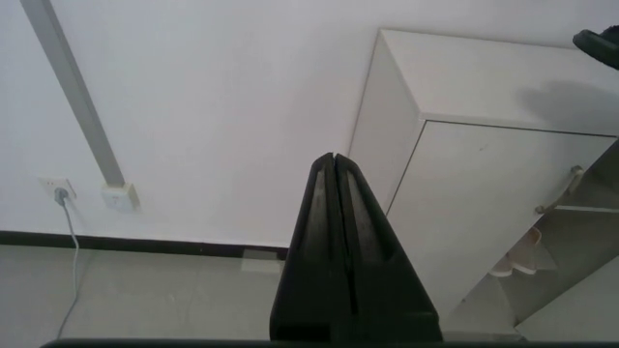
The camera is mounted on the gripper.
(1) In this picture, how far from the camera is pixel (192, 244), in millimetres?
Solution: 1007 millimetres, roughly.
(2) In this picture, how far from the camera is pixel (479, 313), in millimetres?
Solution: 876 millimetres, roughly.
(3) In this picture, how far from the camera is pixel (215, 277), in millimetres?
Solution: 1006 millimetres, roughly.
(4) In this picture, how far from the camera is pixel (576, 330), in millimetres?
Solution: 713 millimetres, roughly.
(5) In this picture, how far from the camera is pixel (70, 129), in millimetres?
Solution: 709 millimetres, roughly.
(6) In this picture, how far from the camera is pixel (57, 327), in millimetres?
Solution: 873 millimetres, roughly.
